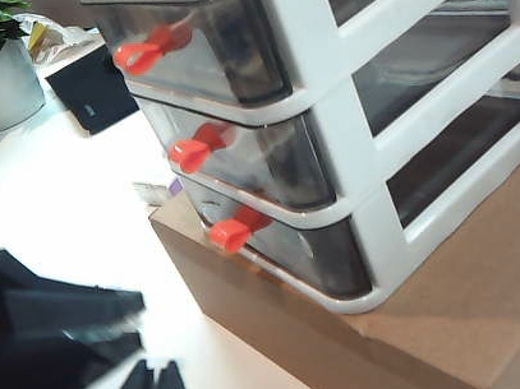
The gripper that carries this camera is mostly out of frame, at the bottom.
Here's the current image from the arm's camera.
For the brown cardboard box at (482, 367), what's the left/right correction for the gripper? Reply in plain English.

With respect to the gripper tips, the lateral displacement of the brown cardboard box at (482, 367) is 10.2 cm to the right.

For the drawer at (272, 161), what's the left/right correction for the gripper? Reply in plain English.

With respect to the gripper tips, the lateral displacement of the drawer at (272, 161) is 2.9 cm to the right.

How far ahead, along the approach direction, is the brown cardboard box at (482, 367) from the gripper fingers? Reply in plain English.

The approach-axis offset between the TCP and the brown cardboard box at (482, 367) is 7.6 cm.

